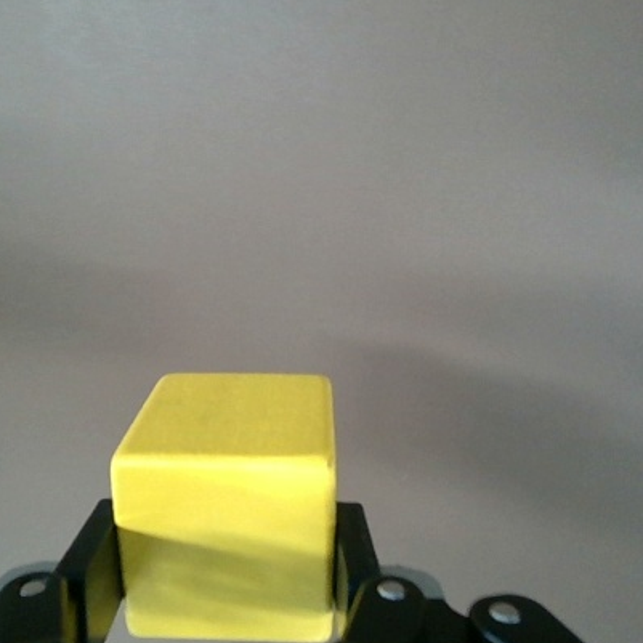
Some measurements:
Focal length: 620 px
Question: Width across the block, please.
Options: 0.139 m | 0.049 m | 0.029 m | 0.082 m
Answer: 0.049 m

